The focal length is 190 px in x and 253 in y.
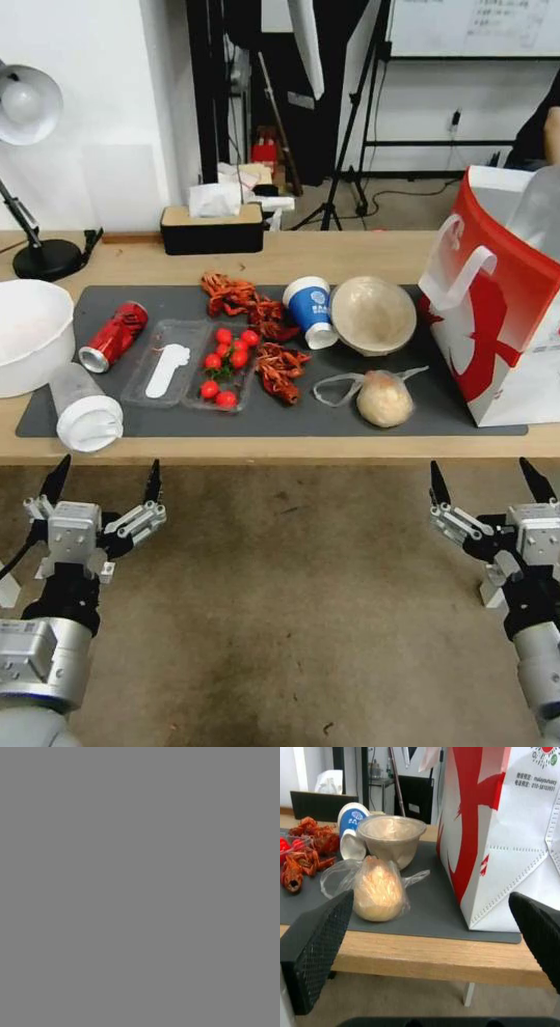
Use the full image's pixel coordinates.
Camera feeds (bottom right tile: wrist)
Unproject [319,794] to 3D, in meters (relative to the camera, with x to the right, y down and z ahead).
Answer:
(-0.381, -0.264, 0.699)

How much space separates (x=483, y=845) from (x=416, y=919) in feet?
0.42

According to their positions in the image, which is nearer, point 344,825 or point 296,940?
point 296,940

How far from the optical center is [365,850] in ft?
1.46

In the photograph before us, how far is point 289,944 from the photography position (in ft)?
0.24

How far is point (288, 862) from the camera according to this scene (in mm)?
352

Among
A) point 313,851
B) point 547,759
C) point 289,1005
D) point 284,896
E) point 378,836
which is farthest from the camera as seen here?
point 378,836

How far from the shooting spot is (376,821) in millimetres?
486

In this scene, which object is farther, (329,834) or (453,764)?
(329,834)

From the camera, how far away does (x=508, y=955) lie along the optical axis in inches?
9.76

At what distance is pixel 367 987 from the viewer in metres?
1.11

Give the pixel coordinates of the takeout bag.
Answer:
(523, 833)

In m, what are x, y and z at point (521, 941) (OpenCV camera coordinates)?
(0.145, 0.059, 0.274)

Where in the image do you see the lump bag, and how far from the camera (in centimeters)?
(377, 888), 26.8 centimeters

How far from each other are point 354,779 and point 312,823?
2.710 feet

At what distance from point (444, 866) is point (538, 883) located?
0.19 metres

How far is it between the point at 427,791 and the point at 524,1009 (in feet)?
7.11

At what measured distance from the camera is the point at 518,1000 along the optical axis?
3.796 feet

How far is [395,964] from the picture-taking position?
0.760 ft
